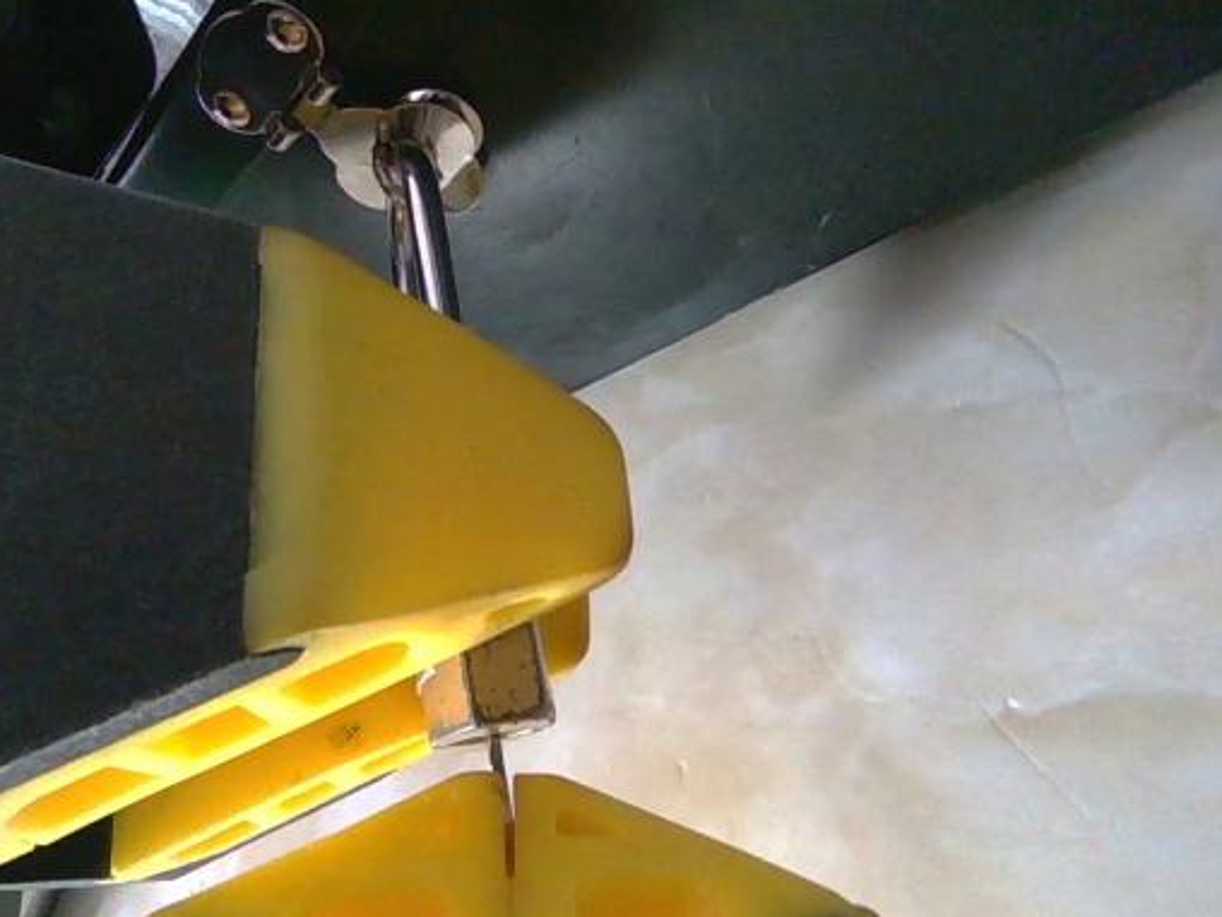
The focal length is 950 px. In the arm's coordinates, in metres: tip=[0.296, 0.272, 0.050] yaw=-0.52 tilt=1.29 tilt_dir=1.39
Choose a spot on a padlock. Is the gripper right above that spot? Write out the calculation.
Padlock: pixel (494, 687)
Where the gripper would land: (504, 825)
Gap right in the picture ≈ 0.010 m
Gap up in the picture ≈ 0.008 m
Picture right, in the arm's axes = (cos(yaw), sin(yaw)) = (cos(-0.52), sin(-0.52)) = (0.868, -0.497)
Picture up, in the arm's axes = (-sin(yaw), cos(yaw)) = (0.497, 0.868)
Move = gap right × picture right + gap up × picture up = 0.010 × (0.868, -0.497) + 0.008 × (0.497, 0.868) = (0.013, 0.002) m
Goal = tip + move = (0.296, 0.272) + (0.013, 0.002) = (0.309, 0.274) m
Distance to move = √(0.013² + 0.002²) = 0.013 m
Lined up (within 0.02 m)? 0.013 < 0.02, so yes
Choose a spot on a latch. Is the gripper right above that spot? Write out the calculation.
Latch: pixel (422, 133)
Where the gripper would land: (504, 825)
Gap right in the picture ≈ 0.010 m, after correcting for the viewing angle (in raw pixels, the point is left of the landing spot)
Gap up in the picture ≈ 0.087 m
Picture right, in the arm's axes = (cos(yaw), sin(yaw)) = (cos(-0.52), sin(-0.52)) = (0.868, -0.497)
Picture up, in the arm's axes = (-sin(yaw), cos(yaw)) = (0.497, 0.868)
Move = gap right × picture right + gap up × picture up = 0.010 × (0.868, -0.497) + 0.087 × (0.497, 0.868) = (0.052, 0.071) m
Goal = tip + move = (0.296, 0.272) + (0.052, 0.071) = (0.348, 0.343) m
Distance to move = √(0.052² + 0.071²) = 0.088 m
Lined up (within 0.02 m)? 0.088 ≥ 0.02, so no
